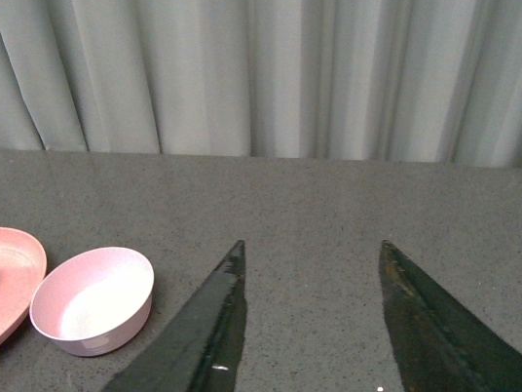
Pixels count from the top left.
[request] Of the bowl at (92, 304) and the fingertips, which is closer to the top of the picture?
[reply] The fingertips are closer to the top edge than the bowl at (92, 304).
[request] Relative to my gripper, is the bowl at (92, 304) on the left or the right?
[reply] Going by the photo, left.
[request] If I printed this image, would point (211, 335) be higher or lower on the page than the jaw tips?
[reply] Point (211, 335) is lower in the image.
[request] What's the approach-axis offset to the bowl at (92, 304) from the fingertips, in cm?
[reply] 21.4 cm in the pointing direction.
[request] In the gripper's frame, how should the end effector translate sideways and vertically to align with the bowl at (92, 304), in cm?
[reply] The gripper should go 21.0 cm left and 28.0 cm down.
